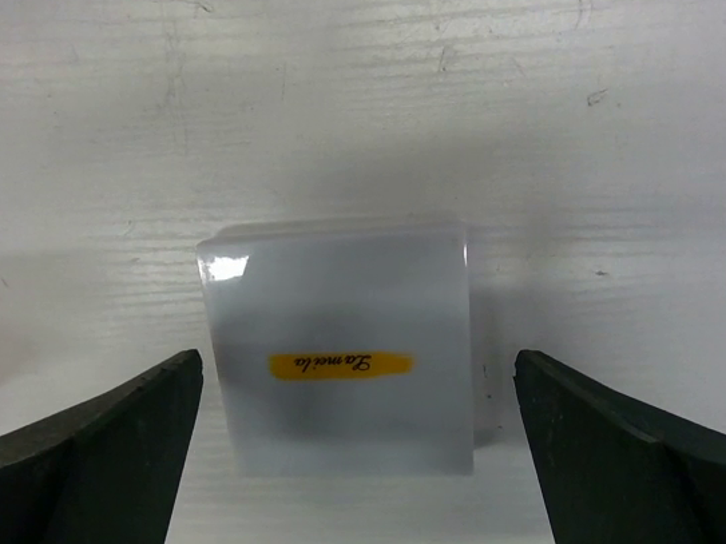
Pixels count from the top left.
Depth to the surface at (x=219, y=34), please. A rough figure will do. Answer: I'd say 14 cm.
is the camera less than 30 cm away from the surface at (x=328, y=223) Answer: Yes.
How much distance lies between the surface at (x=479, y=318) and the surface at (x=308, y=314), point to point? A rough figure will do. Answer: It comes to 5 cm.
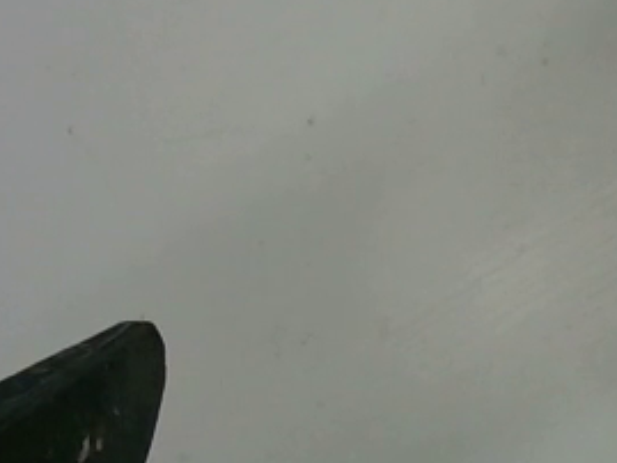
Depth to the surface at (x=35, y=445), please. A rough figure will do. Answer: I'd say 11 cm.
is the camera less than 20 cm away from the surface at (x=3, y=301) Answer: No.
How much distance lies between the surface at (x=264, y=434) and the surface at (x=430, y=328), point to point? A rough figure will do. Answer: It comes to 9 cm.
